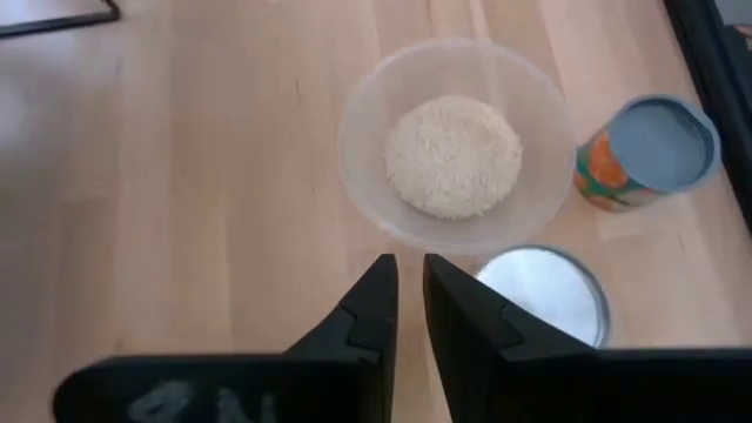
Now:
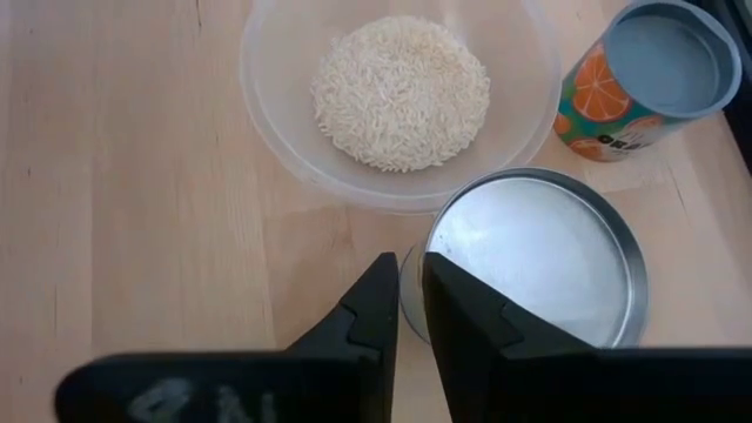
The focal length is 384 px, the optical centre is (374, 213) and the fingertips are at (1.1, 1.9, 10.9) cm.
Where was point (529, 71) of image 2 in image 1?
[552, 145]
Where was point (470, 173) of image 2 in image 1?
[506, 221]
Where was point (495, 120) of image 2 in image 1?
[525, 180]
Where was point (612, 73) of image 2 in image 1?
[614, 156]
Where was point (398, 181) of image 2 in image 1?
[450, 227]
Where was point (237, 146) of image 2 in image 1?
[328, 195]
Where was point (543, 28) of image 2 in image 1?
[565, 111]
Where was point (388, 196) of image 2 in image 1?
[441, 239]
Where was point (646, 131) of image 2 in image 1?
[643, 197]
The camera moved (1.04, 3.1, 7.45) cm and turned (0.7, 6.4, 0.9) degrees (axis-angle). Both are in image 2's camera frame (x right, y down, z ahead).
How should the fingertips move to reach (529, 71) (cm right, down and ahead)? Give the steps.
Match in image 1: (552, 145)
Lens distortion: small
With the camera's turn undone = (552, 145) rotated by (-0.7, -6.4, -0.9) degrees = (501, 150)
Disparity in y = 150 − 71 = 79 px
Pixels from centre = 150 − 213 = -63 px
Depth = (focal length × move down − pixels from centre × move ahead) / disparity = (384 × 3.1 − (-63) × 7.45) / 79 = (1190.4 − (-469.35)) / 79 = 1659.75 / 79 = 21.0 cm
Right of the camera ≈ 8.6 cm
Down from the camera ≈ -7.9 cm
From the fingertips = (right, down, depth) − fingertips = (8.6, -7.9, 21.0) − (1.1, 1.9, 10.9) = (7.5, -9.8, 10.1) cm
If I closed now, would that point be between the fingertips? no
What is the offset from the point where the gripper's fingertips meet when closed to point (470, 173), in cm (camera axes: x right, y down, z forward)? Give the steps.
Match in image 1: (506, 221)
Lens distortion: small
With the camera's turn undone = (506, 221) rotated by (-0.7, -6.4, -0.9) degrees = (460, 224)
Disparity in y = 224 − 173 = 51 px
Pixels from centre = 224 − 213 = 11 px
Depth = (focal length × move down − pixels from centre × move ahead) / disparity = (384 × 3.1 − 11 × 7.45) / 51 = (1190.4 − 81.95) / 51 = 1108.45 / 51 = 21.7 cm
Right of the camera = (x − centre x) × depth / focal length = (470 − 374) × 21.7 / 384 = 5.4 cm
Down from the camera = (y − centre y) × depth / focal length = (173 − 213) × 21.7 / 384 = -2.3 cm
From the fingertips = (right, down, depth) − fingertips = (5.4, -2.3, 21.7) − (1.1, 1.9, 10.9) = (4.3, -4.2, 10.8) cm
If I closed now, would that point be between the fingertips? no
